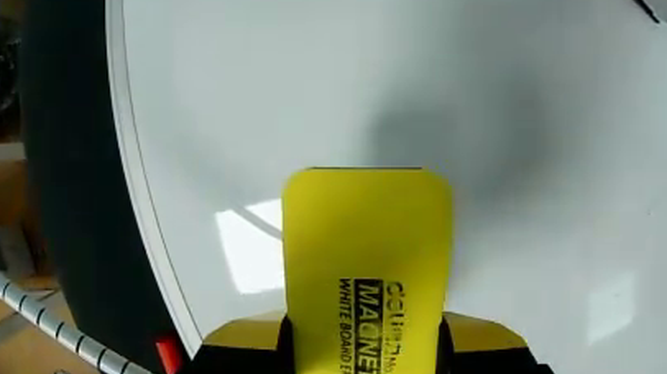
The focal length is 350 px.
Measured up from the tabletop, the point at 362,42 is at 0.000 m.
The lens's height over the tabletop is 0.185 m.
